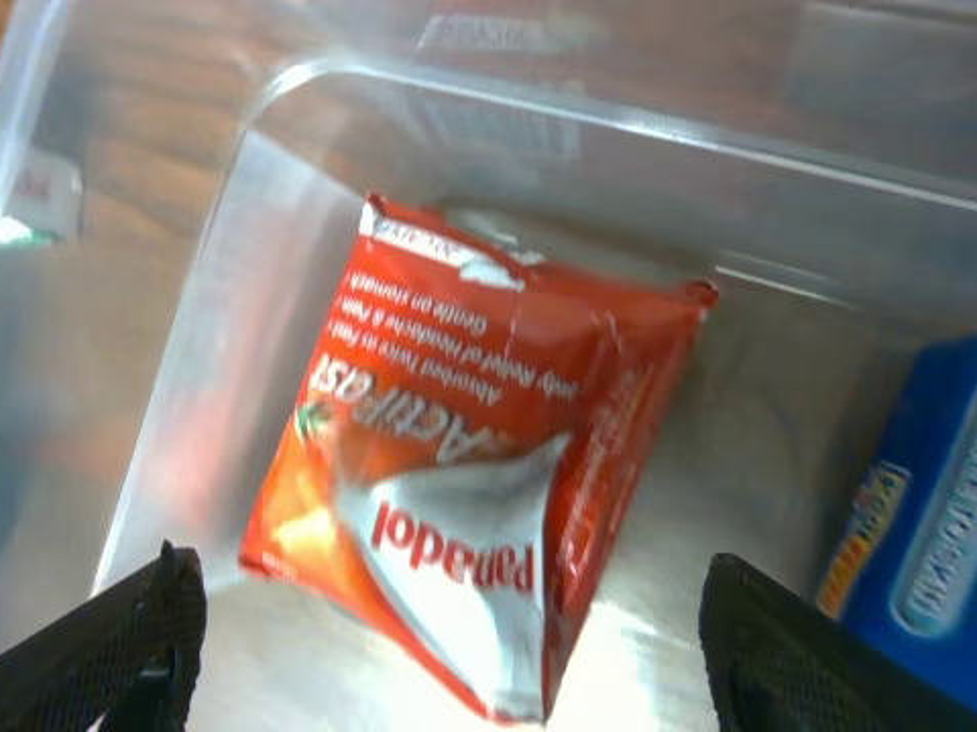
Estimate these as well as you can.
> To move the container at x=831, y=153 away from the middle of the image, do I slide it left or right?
right
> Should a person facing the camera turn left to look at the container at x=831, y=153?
yes
